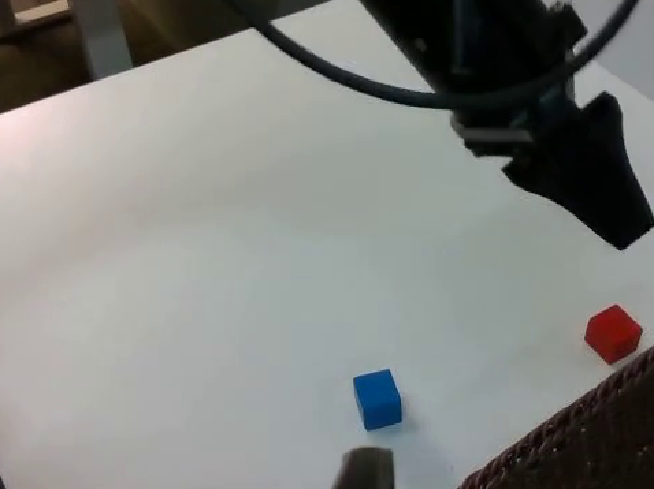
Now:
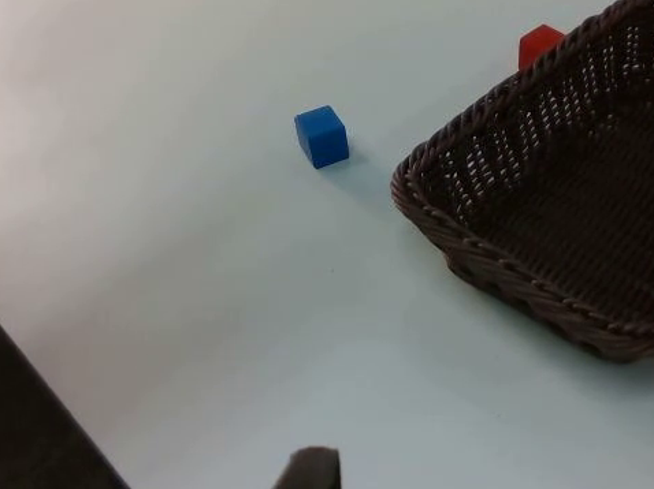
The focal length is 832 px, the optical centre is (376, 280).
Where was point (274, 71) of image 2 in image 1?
[343, 295]
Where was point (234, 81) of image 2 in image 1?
[303, 301]
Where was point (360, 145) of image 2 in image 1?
[414, 407]
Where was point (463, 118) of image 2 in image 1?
[517, 449]
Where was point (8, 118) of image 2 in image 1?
[82, 309]
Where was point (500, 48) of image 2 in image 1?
[569, 307]
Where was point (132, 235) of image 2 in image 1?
[178, 482]
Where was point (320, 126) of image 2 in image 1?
[377, 397]
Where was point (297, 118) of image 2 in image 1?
[356, 380]
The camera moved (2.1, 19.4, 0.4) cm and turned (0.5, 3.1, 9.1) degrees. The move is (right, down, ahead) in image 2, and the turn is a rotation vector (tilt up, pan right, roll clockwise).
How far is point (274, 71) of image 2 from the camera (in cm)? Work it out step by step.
Match in image 1: (343, 295)
Lens distortion: small
Corrected for the turn = (343, 295) rotated by (-0.5, -3.1, -9.1) degrees = (301, 311)
Parallax in y = 311 - 71 = 240 px
Pixels from centre = 311 - 280 = 31 px
Depth = (focal length * move down - pixels from centre * move ahead) / parallax = (832 * 19.4 - 31 * 0.4) / 240 = (16140.8 - 12.4) / 240 = 16128.4 / 240 = 67.2 cm
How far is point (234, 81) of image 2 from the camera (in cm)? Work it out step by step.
Match in image 1: (303, 301)
Lens distortion: small
Corrected for the turn = (303, 301) rotated by (-0.5, -3.1, -9.1) degrees = (262, 323)
Parallax in y = 323 - 81 = 242 px
Pixels from centre = 323 - 280 = 43 px
Depth = (focal length * move down - pixels from centre * move ahead) / parallax = (832 * 19.4 - 43 * 0.4) / 242 = (16140.8 - 17.2) / 242 = 16123.6 / 242 = 66.6 cm
